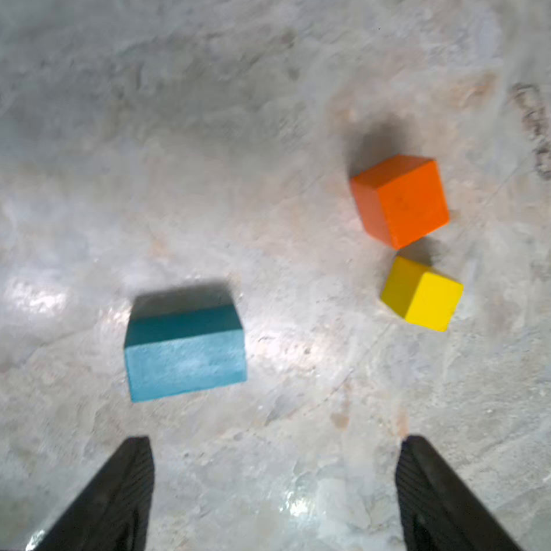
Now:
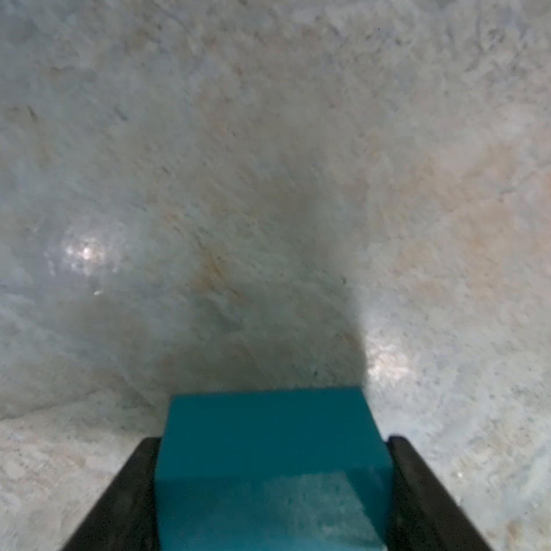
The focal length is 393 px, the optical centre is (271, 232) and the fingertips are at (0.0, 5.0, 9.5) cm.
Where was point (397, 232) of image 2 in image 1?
[252, 217]
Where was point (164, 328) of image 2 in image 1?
[134, 280]
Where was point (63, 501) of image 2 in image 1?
[78, 396]
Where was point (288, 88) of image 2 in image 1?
[188, 151]
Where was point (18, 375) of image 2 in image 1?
[51, 317]
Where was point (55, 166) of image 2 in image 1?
[72, 198]
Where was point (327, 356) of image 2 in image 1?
[225, 287]
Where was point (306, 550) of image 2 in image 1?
[205, 381]
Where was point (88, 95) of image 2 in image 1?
[88, 162]
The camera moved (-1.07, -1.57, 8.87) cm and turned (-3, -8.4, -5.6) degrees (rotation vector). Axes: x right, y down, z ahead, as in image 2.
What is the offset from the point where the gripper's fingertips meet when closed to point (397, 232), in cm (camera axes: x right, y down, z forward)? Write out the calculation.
In image 1: (252, 217)
Lens distortion: small
With the camera's turn undone = (252, 217) rotated by (3, 8.4, 5.6) degrees = (312, 197)
Disparity in x = 312 - 397 = -85 px
Pixels from centre = 312 - 271 = 41 px
Depth = (focal length · move right - pixels from centre · move ahead) / disparity = (393 · (-1.07) - 41 · 8.87) / (-85) = (-420.51 - 363.67) / (-85) = -784.18 / (-85) = 9.2 cm
Right of the camera = (x - centre x) · depth / focal length = (397 - 271) · 9.2 / 393 = 2.9 cm
Down from the camera = (y - centre y) · depth / focal length = (232 - 232) · 9.2 / 393 = 0.0 cm
From the fingertips = (right, down, depth) - fingertips = (2.9, 0.0, 9.2) - (0.0, 5.0, 9.5) = (2.9, -5.0, -0.3) cm
Is that point where the fingertips would close? no
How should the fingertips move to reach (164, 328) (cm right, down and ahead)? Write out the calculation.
In image 1: (134, 280)
Lens distortion: small
With the camera's turn undone = (134, 280) rotated by (3, 8.4, 5.6) degrees = (193, 248)
Disparity in y = 248 - 328 = -80 px
Pixels from centre = 248 - 232 = 16 px
Depth = (focal length · move down - pixels from centre · move ahead) / disparity = (393 · (-1.57) - 16 · 8.87) / (-80) = (-617.01 - 141.92) / (-80) = -758.93 / (-80) = 9.5 cm
Right of the camera = (x - centre x) · depth / focal length = (164 - 271) · 9.5 / 393 = -2.6 cm
Down from the camera = (y - centre y) · depth / focal length = (328 - 232) · 9.5 / 393 = 2.3 cm
From the fingertips = (right, down, depth) - fingertips = (-2.6, 2.3, 9.5) - (0.0, 5.0, 9.5) = (-2.6, -2.7, 0.0) cm
Is that point where the fingertips would close? no
